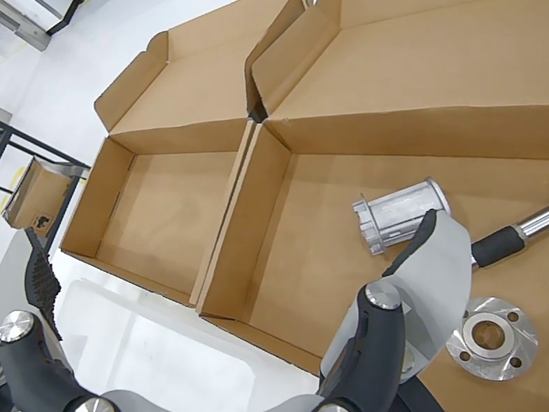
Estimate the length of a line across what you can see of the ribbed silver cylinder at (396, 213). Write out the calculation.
Actual size ≈ 6.7 cm
Edges: (361, 231), (442, 191)
Size in the image = √((442 − 361)² + (231 − 191)²) = 90 px
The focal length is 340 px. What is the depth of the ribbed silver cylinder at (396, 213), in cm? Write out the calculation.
Distance from the camera = focal length × actual size / size in the image = 340 × 6.7 / 90 = 25.3 cm
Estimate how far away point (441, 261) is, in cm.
8.0
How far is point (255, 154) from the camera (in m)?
0.36
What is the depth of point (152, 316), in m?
0.45
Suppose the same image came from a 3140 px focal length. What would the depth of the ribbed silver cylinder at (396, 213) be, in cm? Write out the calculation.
Distance from the camera = focal length × actual size / size in the image = 3140 × 6.7 / 90 = 233.8 cm
